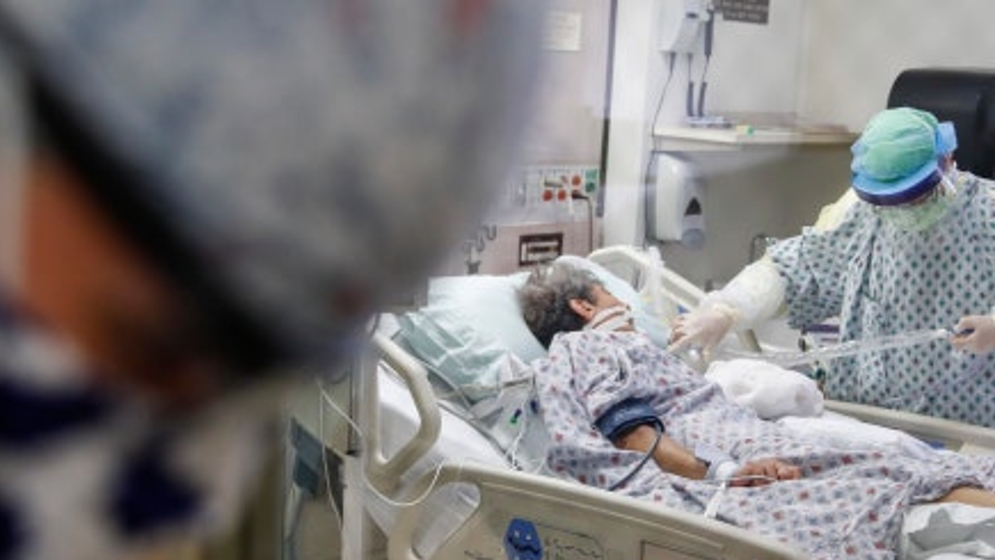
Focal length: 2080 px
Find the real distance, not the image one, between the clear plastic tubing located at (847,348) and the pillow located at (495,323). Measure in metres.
0.7 metres.
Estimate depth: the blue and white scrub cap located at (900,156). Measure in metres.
3.9 metres.
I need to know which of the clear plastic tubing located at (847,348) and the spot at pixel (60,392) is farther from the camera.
The clear plastic tubing located at (847,348).
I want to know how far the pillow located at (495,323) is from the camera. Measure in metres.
4.1 metres.
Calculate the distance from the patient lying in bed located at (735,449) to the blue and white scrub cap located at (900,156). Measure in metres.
0.6 metres.
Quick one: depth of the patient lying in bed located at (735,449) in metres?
3.8 metres.
